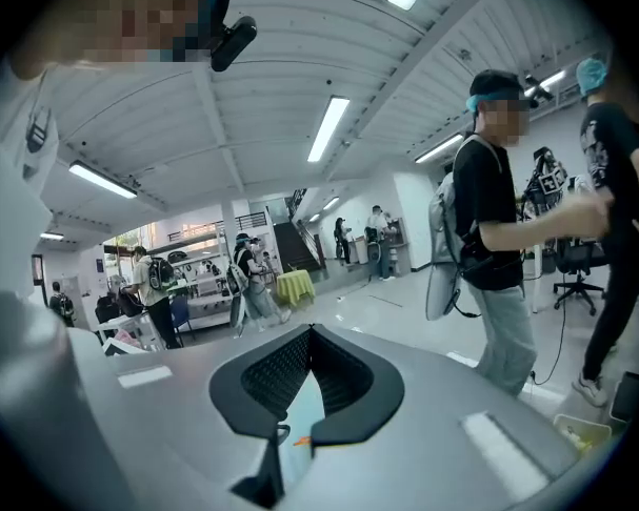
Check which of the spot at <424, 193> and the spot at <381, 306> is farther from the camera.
The more distant is the spot at <424, 193>.
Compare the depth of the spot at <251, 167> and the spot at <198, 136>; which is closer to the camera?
Should be the spot at <198, 136>.
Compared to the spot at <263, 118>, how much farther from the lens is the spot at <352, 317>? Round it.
The gap is 69 cm.
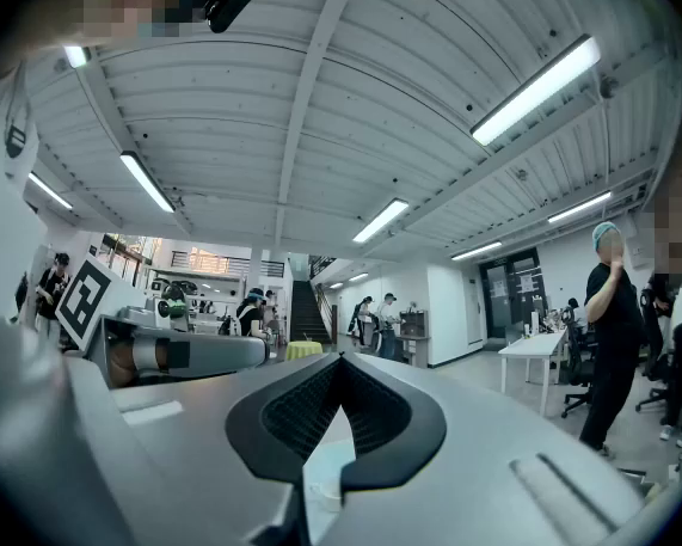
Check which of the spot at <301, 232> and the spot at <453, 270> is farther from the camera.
The more distant is the spot at <453, 270>.
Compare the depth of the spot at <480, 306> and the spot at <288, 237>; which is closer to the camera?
Should be the spot at <288, 237>.
